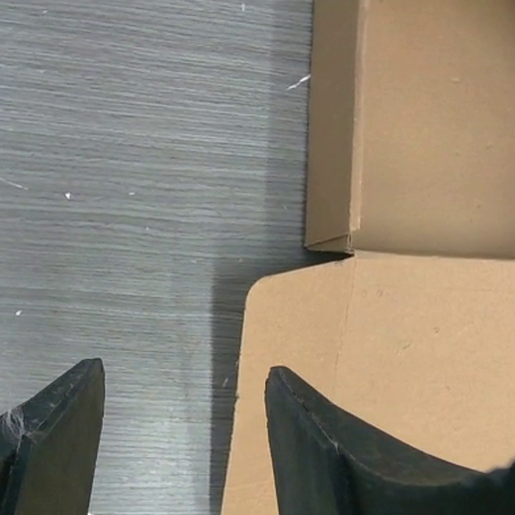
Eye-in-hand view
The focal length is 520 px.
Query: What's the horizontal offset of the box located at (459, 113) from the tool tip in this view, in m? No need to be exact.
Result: right: 0.17
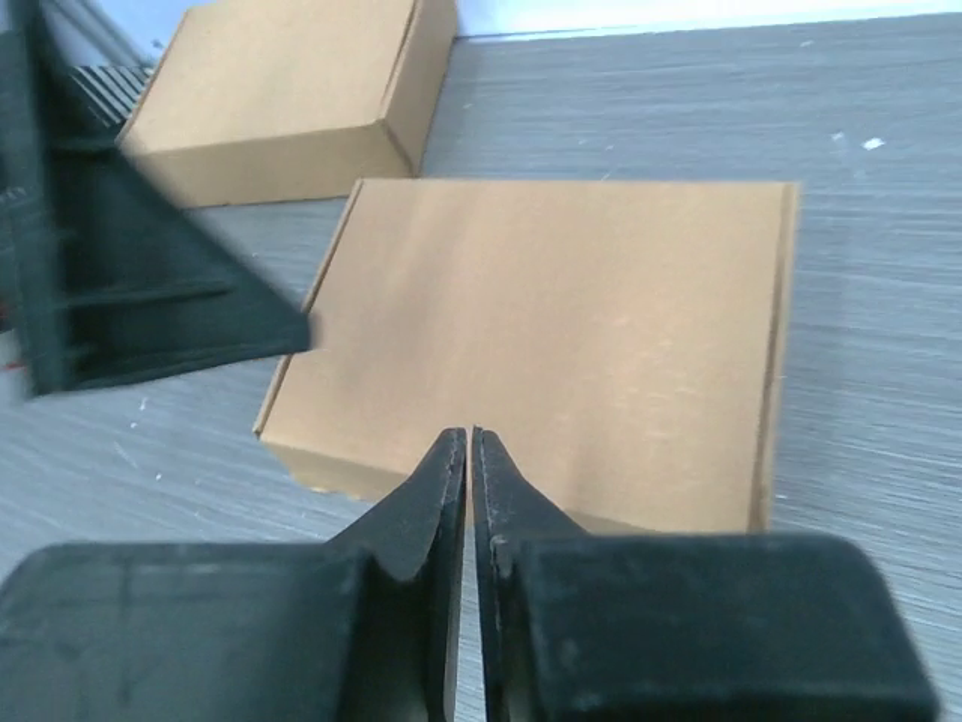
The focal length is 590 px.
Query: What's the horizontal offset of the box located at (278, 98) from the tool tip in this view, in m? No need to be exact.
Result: left: 0.15
